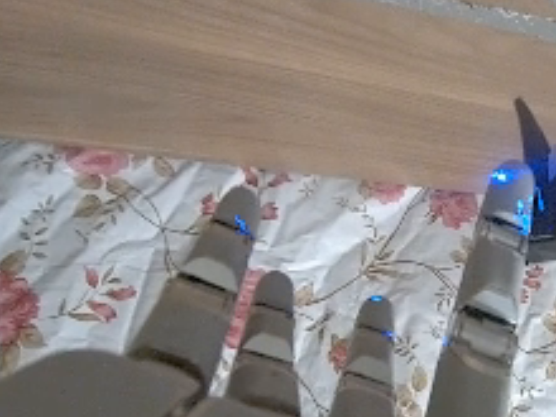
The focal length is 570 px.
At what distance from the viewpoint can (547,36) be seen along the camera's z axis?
0.415 meters

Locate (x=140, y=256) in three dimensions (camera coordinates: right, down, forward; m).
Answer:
(-0.122, 0.046, 0.591)

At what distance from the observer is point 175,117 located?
0.553 meters

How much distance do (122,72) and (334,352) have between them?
11.47 inches

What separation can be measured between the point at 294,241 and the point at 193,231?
9.8 centimetres

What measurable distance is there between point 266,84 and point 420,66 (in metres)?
0.127

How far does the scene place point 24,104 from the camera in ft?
1.824

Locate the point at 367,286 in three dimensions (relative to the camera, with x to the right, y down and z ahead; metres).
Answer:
(0.097, 0.077, 0.600)

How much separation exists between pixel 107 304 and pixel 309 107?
24.9 cm

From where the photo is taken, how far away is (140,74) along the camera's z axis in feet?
1.654

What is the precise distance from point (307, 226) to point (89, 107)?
0.213 metres

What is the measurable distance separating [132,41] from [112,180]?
7.01 inches

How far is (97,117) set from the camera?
1.844 feet

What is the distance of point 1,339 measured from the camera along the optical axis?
1.817 ft

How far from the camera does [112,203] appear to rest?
0.608 m

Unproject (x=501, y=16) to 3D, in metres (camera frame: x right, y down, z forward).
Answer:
(0.162, -0.129, 0.405)

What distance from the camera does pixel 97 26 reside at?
0.458 m

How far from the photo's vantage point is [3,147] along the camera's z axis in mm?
612
